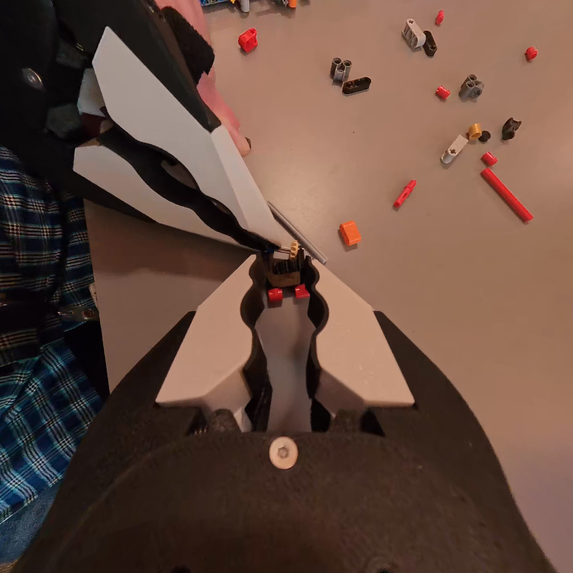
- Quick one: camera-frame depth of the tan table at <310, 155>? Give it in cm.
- 17.5 cm from the camera.
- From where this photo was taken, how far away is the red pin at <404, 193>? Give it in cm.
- It's 16.5 cm away.
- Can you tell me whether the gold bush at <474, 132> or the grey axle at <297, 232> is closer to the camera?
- The grey axle is nearer the lens.
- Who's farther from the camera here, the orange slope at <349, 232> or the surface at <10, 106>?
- The orange slope at <349, 232>, it's more distant.
